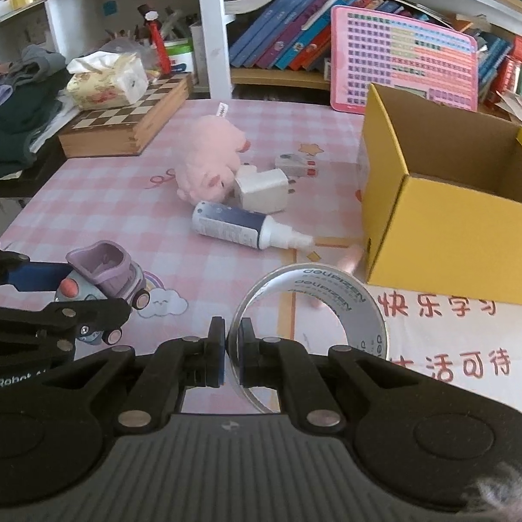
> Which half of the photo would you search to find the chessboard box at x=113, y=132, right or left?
left
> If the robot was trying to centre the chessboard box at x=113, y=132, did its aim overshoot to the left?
no
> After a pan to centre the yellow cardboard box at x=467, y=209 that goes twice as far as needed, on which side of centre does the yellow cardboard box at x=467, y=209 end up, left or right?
left
